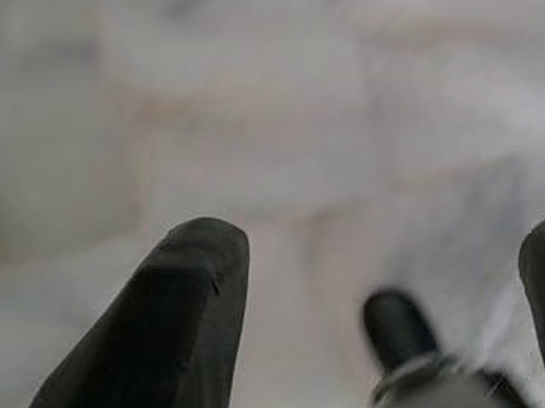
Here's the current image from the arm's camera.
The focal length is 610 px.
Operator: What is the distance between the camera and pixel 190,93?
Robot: Roughly 26.2 in.
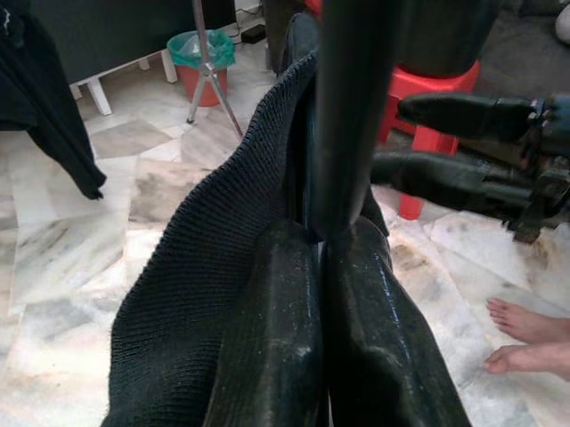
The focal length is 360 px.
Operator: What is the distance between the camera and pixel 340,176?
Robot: Roughly 2.6 in.
